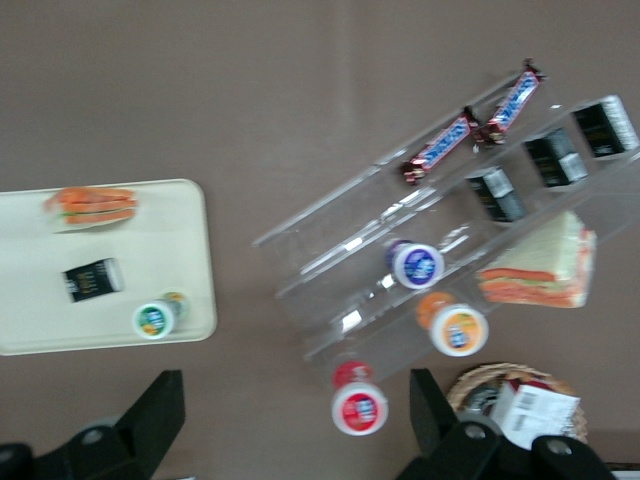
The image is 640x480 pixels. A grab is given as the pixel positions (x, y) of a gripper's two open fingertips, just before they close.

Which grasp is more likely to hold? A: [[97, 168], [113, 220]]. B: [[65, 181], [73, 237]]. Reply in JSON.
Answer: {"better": "B", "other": "slips"}

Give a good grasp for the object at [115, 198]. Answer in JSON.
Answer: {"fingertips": [[65, 183], [76, 235]]}

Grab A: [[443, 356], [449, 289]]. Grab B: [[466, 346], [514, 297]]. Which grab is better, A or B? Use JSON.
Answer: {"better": "A", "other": "finger_hits_object"}

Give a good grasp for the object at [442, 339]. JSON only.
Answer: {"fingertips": [[427, 348], [473, 297]]}

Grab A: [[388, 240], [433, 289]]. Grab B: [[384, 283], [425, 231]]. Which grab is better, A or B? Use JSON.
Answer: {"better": "B", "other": "blocked"}

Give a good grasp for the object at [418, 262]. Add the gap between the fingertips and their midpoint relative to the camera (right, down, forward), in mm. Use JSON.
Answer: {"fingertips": [[384, 259], [443, 254]], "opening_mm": 76, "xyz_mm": [115, 22, 495]}

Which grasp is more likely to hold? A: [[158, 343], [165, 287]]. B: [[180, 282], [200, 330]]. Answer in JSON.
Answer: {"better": "A", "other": "misses"}

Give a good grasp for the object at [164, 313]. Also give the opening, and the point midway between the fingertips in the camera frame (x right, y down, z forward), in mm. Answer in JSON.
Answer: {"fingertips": [[147, 295], [176, 334]], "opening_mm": 75, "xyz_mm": [-246, 113, 581]}

